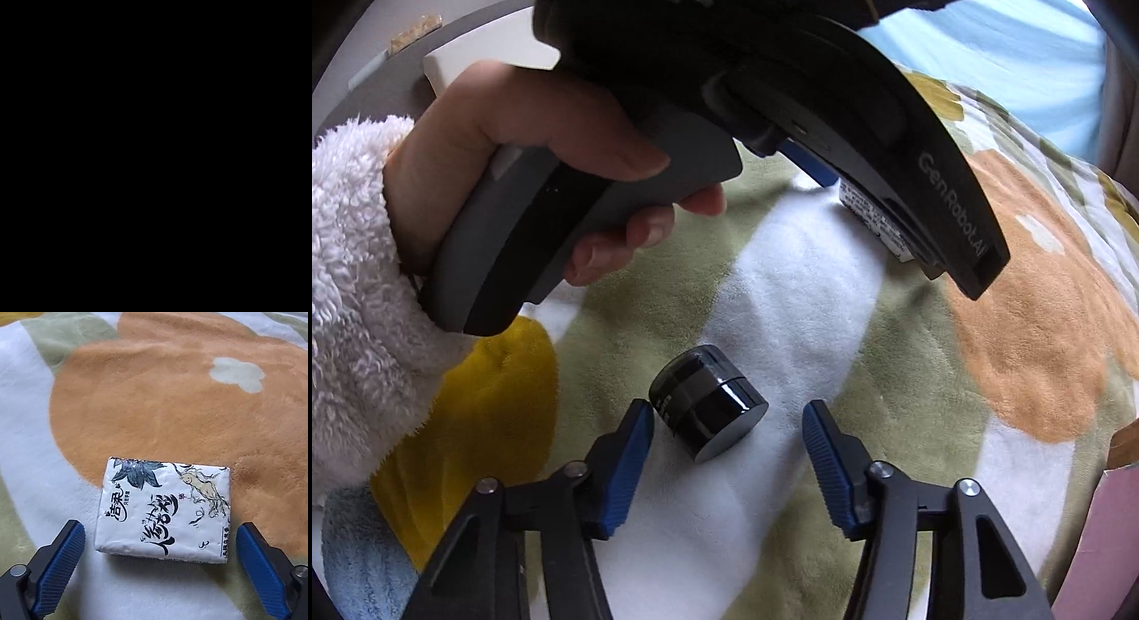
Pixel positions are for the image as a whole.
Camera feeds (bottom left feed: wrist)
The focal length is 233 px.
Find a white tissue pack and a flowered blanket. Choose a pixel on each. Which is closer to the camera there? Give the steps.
White tissue pack: pixel (163, 511), depth ≈ 10.3 cm
Flowered blanket: pixel (199, 402), depth ≈ 15.6 cm
Comparison: 10.3 < 15.6
Closer: white tissue pack
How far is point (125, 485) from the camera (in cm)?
10.8
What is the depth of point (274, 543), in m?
0.12
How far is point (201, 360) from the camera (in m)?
0.18
